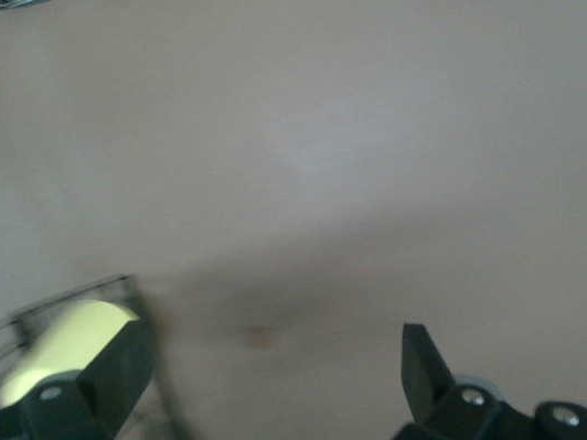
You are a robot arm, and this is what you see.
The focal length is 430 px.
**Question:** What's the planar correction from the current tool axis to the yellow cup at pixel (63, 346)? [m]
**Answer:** left 0.175 / down 0.088

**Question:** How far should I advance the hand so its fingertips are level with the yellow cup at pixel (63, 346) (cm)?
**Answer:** 15.2

